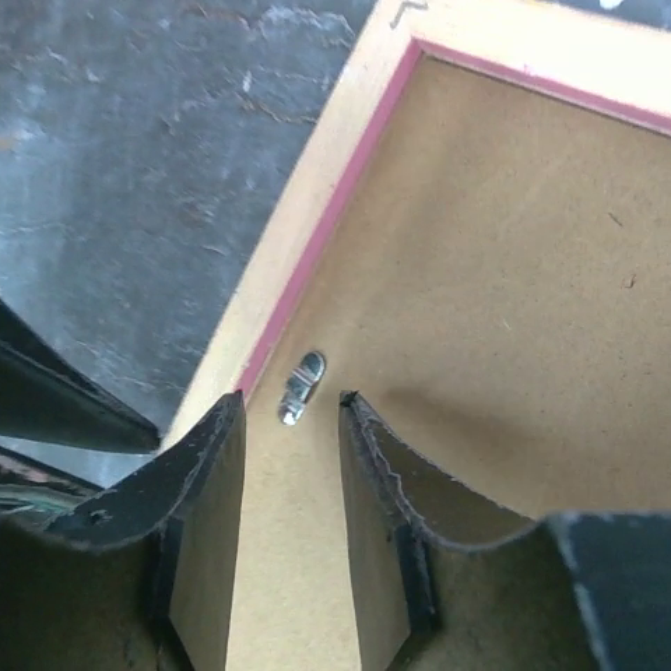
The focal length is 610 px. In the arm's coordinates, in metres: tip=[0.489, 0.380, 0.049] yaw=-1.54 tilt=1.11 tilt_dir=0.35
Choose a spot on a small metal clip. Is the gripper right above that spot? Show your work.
Small metal clip: at (306, 373)
Spot straight below the gripper: (330, 406)
Offset right in the picture ≈ -0.008 m
Offset up in the picture ≈ 0.009 m
Picture right, in the arm's axes = (cos(yaw), sin(yaw)) = (cos(-1.54), sin(-1.54)) = (0.031, -1.000)
Picture up, in the arm's axes = (-sin(yaw), cos(yaw)) = (1.000, 0.031)
Move = offset right * picture right + offset up * picture up = -0.008 * (0.031, -1.000) + 0.009 * (1.000, 0.031) = (0.009, 0.008) m
New position = tip + move = (0.489, 0.380) + (0.009, 0.008) = (0.498, 0.388) m
Distance to move = sqrt(0.009^2 + 0.008^2) = 0.012 m
Lined up (within 0.02 m)? 0.012 < 0.02, so yes
